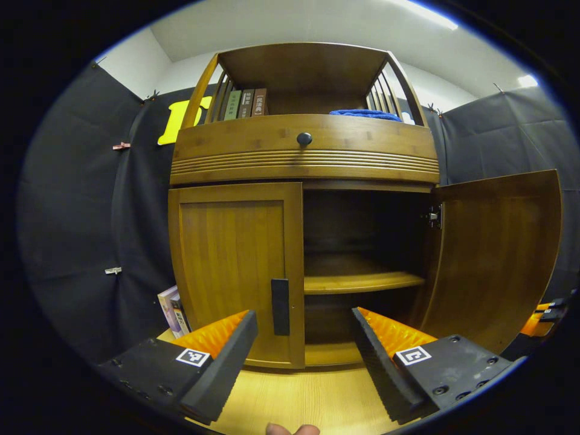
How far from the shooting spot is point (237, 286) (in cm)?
35.5

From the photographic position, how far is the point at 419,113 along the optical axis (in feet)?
0.976

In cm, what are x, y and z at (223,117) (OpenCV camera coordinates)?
(-23.3, -39.1, 55.7)

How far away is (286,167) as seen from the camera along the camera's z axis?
1.094 feet

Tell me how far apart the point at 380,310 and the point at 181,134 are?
85.1 cm

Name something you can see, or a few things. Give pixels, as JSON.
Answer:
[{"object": "tabletop", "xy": [303, 398]}]

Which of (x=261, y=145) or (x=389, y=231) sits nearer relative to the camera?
(x=261, y=145)

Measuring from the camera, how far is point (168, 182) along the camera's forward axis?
781 millimetres

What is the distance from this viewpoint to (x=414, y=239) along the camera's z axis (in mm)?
383

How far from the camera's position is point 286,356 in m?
0.364

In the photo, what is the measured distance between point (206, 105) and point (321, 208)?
84.2 centimetres

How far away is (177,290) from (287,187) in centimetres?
58.7

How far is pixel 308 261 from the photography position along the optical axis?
0.547m

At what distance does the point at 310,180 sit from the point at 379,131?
0.587ft

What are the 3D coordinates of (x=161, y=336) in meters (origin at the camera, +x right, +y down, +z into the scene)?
(-0.532, 0.534, 0.496)

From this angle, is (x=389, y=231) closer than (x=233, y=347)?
No

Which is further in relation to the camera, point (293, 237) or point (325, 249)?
point (325, 249)

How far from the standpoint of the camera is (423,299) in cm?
30.8
